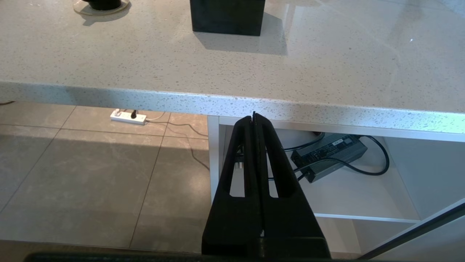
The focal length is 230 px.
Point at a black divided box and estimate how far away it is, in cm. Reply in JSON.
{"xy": [225, 16], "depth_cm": 39.7}
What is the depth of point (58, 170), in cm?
117.9
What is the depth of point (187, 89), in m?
0.311
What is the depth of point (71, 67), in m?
0.326
